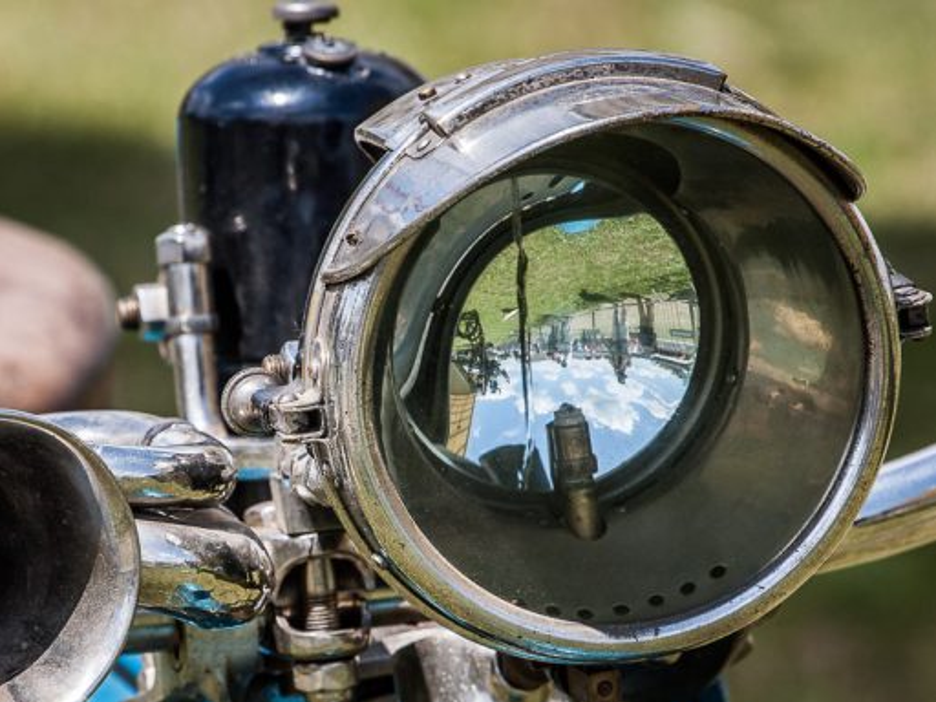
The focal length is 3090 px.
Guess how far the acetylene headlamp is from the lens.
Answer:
86.1 cm
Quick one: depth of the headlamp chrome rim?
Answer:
81.4 cm
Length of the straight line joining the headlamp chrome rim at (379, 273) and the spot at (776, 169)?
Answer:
11.2 cm
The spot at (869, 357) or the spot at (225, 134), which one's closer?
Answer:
the spot at (869, 357)
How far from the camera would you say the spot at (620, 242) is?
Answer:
85.5 cm
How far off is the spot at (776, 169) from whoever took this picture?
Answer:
82.9 cm
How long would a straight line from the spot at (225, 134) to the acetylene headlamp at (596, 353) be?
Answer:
24.1 cm
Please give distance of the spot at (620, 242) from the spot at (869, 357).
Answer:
7.6 cm
